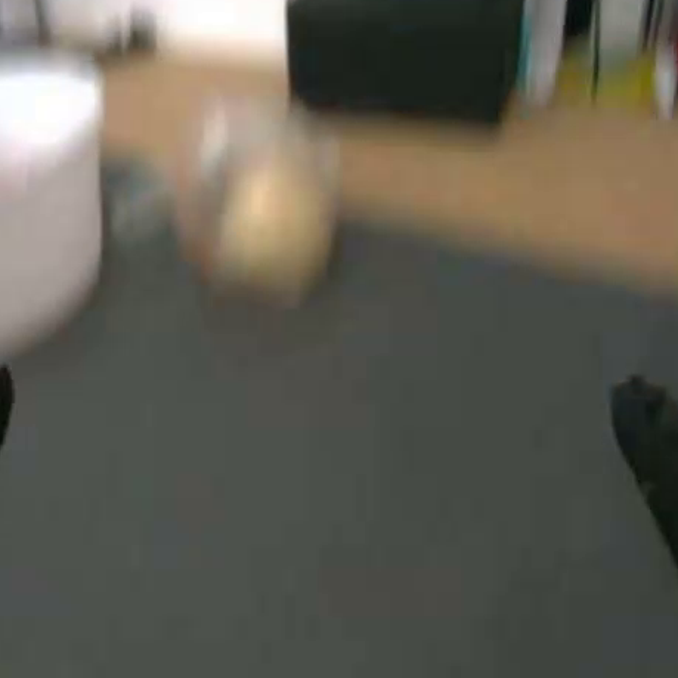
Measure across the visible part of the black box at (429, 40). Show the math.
True size ≈ 20.7 cm
Edges: (287, 29), (518, 48)
Size in pixels = sqrt((518 - 287)^2 + (48 - 29)^2) = 232 px
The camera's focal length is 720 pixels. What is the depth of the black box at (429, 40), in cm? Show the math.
Distance from the camera = focal length * true size / size in pixels = 720 * 20.7 / 232 = 64.2 cm
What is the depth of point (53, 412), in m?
0.448
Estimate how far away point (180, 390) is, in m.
0.451
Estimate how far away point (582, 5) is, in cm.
127.7
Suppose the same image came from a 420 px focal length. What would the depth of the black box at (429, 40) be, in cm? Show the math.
Distance from the camera = focal length * true size / size in pixels = 420 * 20.7 / 232 = 37.5 cm
